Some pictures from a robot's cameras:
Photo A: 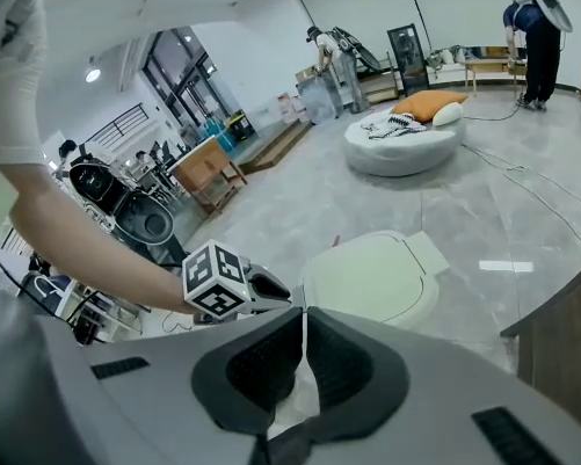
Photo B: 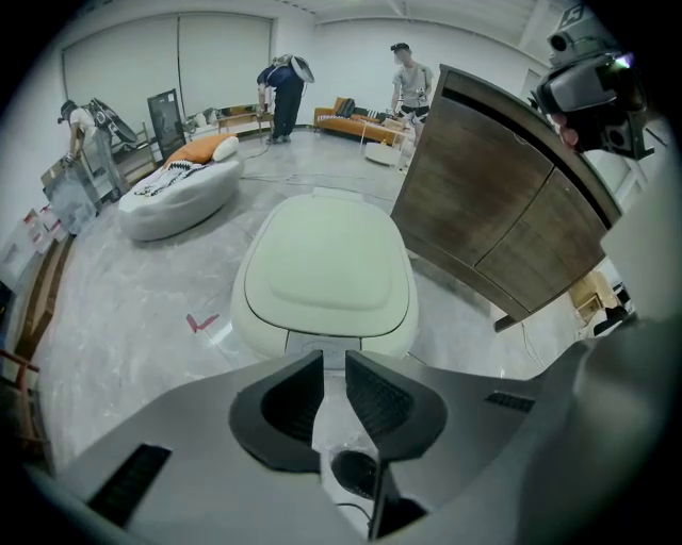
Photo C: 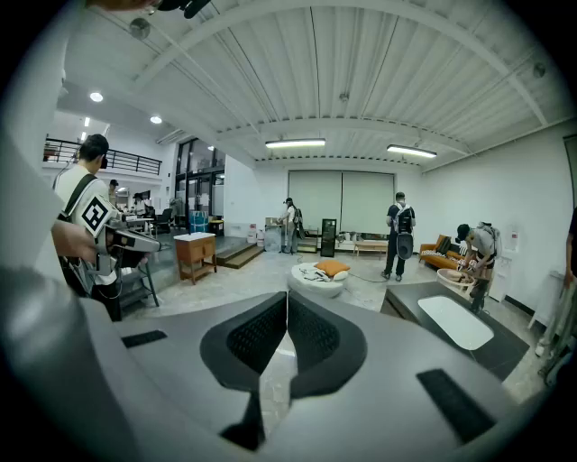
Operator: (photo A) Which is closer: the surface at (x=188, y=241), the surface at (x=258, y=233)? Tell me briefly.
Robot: The nearer one is the surface at (x=258, y=233).
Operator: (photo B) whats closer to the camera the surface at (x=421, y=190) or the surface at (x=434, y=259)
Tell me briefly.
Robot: Should be the surface at (x=421, y=190).
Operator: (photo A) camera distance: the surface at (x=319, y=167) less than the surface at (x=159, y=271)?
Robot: no
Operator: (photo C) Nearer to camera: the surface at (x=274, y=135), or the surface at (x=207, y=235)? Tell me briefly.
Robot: It looks like the surface at (x=207, y=235) is nearer.
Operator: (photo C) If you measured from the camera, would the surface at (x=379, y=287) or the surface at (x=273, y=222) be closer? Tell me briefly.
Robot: the surface at (x=379, y=287)
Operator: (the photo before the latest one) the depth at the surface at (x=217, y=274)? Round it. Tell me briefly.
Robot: I'd say 0.6 m.
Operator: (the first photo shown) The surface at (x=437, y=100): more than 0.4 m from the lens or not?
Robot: yes
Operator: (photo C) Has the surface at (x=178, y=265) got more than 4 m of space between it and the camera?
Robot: no
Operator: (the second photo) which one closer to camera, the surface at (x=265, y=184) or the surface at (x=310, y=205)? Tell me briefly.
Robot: The surface at (x=310, y=205) is nearer.
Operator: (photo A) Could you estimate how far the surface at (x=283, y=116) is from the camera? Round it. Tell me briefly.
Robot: Looks like 3.2 m.
